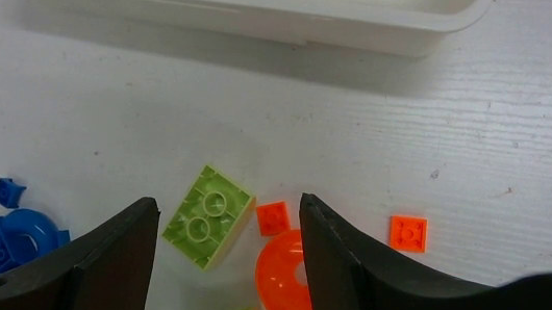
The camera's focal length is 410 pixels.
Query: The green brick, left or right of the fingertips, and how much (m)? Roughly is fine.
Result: left: 0.01
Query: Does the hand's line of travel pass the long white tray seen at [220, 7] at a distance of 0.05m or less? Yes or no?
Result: Yes.
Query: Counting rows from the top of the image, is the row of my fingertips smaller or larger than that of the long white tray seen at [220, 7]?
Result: Larger.
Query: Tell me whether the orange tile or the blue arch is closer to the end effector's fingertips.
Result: orange tile
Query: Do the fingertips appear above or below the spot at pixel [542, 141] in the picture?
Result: Below.
